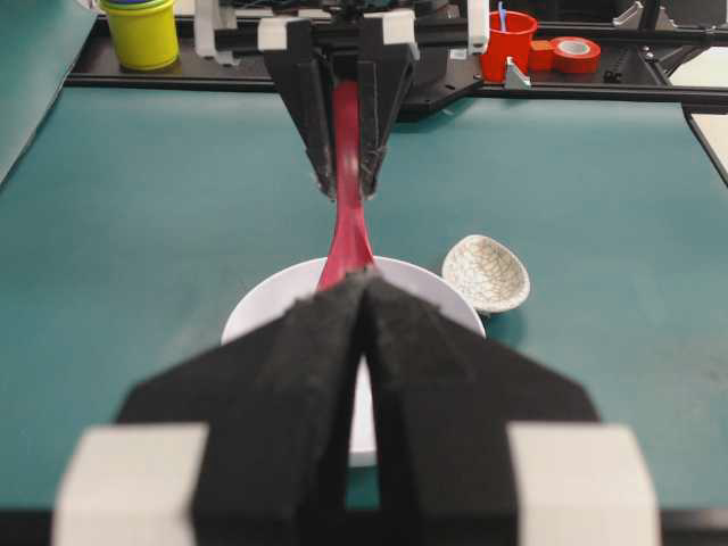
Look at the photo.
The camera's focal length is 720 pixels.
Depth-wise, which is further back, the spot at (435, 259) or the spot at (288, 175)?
spot at (288, 175)
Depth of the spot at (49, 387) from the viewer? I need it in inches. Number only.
17.0
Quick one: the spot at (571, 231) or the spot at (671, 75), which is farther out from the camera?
spot at (671, 75)
